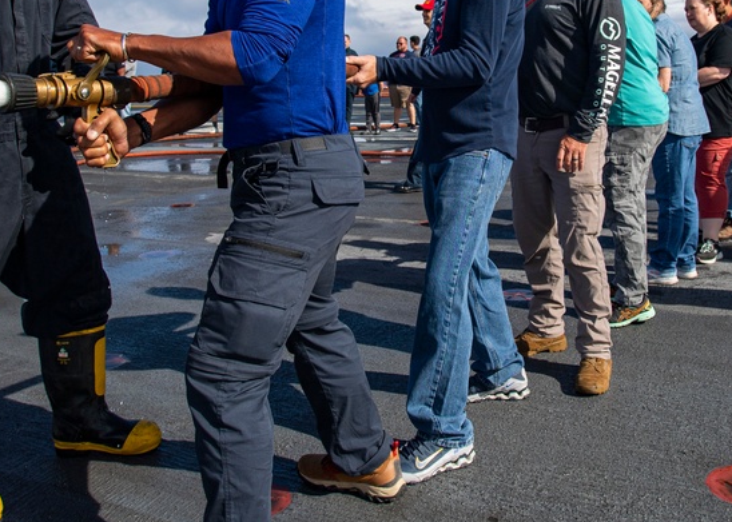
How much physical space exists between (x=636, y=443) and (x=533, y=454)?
1.33ft

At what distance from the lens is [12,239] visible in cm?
294

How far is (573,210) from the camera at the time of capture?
4.13m

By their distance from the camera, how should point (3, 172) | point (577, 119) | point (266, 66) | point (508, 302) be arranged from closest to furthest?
point (266, 66) → point (3, 172) → point (577, 119) → point (508, 302)

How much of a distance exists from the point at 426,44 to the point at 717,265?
12.0 ft

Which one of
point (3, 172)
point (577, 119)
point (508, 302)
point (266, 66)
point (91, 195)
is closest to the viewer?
point (266, 66)

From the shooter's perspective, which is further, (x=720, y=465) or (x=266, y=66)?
(x=720, y=465)

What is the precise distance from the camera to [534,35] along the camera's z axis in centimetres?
413

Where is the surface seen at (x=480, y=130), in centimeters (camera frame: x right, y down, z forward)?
(41, -48, 326)

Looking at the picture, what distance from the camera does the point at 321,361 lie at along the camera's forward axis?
9.17ft

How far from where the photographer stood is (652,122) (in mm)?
4961

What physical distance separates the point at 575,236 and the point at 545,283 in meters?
0.43

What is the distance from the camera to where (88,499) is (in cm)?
297

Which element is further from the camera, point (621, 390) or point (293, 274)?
point (621, 390)

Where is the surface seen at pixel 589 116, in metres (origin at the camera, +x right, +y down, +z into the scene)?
(0.97, -0.63, 3.98)

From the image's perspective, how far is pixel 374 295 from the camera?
18.4 ft

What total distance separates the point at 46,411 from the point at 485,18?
242cm

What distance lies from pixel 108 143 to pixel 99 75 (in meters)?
0.20

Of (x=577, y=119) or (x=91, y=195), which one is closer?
(x=577, y=119)

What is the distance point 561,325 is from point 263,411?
2493 mm

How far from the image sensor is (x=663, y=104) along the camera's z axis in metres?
5.06

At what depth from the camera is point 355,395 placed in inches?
113

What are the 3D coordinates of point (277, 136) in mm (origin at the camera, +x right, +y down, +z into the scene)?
(-239, -334, 2356)
